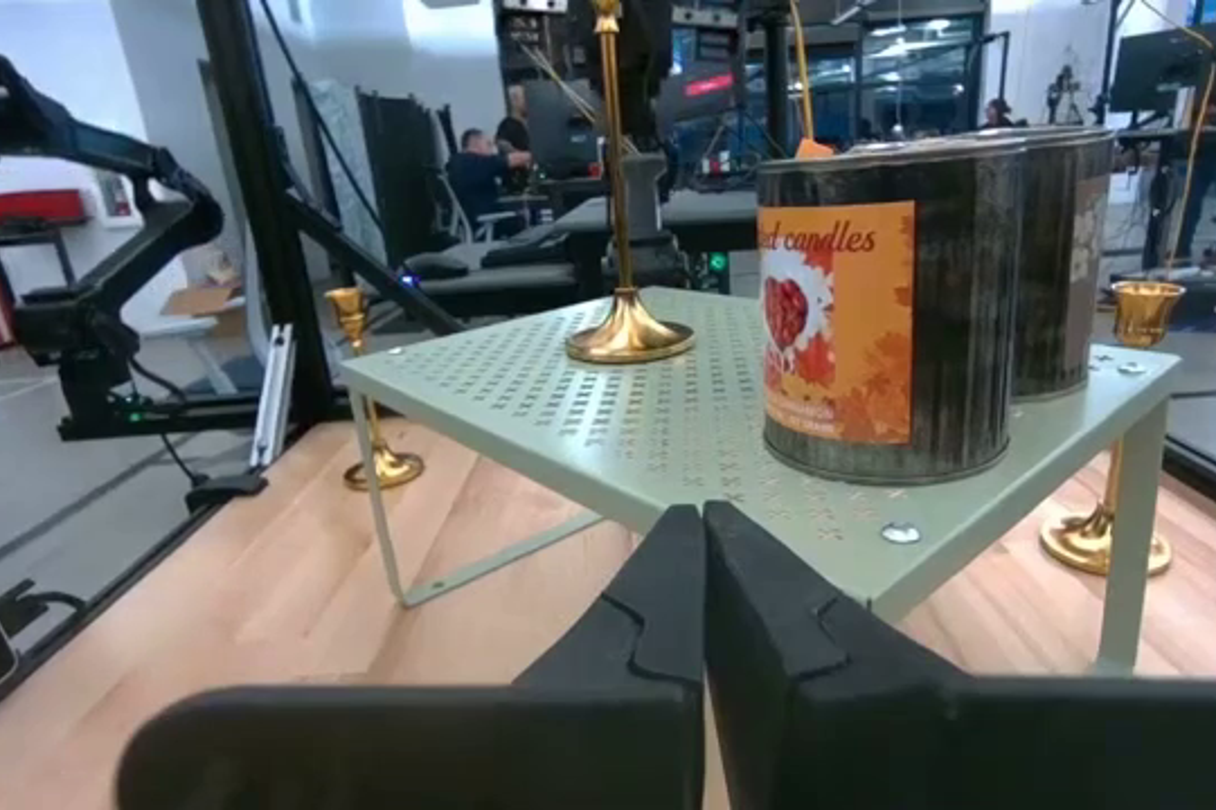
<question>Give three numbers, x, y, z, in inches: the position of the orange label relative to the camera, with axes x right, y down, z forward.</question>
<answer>(2.0, -1.7, 7.5)</answer>
